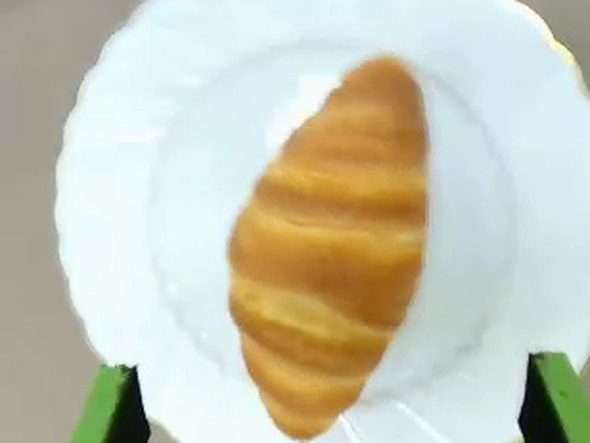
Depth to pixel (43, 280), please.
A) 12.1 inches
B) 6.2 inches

A

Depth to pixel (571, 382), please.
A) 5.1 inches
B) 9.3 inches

A

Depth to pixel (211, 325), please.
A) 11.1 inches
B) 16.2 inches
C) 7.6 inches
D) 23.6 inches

A

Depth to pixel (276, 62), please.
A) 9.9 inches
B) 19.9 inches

A

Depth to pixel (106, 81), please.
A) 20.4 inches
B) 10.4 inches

B

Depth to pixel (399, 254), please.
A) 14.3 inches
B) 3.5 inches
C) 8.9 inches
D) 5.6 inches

C

